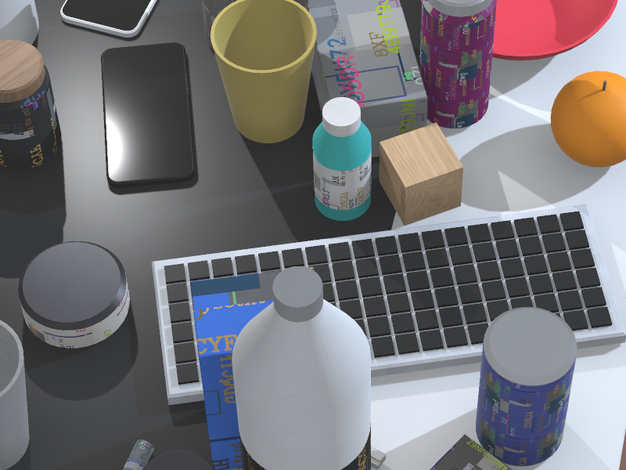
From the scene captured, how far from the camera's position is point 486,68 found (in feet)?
5.015

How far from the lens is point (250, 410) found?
1.162 m

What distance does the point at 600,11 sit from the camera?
1624 mm

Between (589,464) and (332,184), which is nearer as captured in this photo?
(589,464)

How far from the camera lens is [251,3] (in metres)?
1.536

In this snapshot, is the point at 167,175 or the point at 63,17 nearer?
the point at 167,175

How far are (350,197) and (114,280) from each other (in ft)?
0.665

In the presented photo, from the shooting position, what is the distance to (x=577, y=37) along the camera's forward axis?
1.617m

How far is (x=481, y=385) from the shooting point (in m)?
1.338

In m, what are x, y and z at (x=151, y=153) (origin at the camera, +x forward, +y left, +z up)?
(1.561, 0.136, 0.069)

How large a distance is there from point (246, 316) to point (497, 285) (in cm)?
27.4

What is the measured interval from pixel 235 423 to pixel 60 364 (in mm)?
192

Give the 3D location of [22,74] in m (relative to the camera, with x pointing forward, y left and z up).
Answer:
(1.492, 0.234, 0.129)

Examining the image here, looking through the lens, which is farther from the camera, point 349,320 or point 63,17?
point 63,17

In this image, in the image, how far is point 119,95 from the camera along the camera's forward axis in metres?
1.599

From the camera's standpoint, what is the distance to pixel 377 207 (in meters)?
1.531

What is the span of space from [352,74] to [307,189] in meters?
0.103

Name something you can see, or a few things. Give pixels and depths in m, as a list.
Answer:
- phone (147, 115): 1.586 m
- can (73, 294): 1.443 m
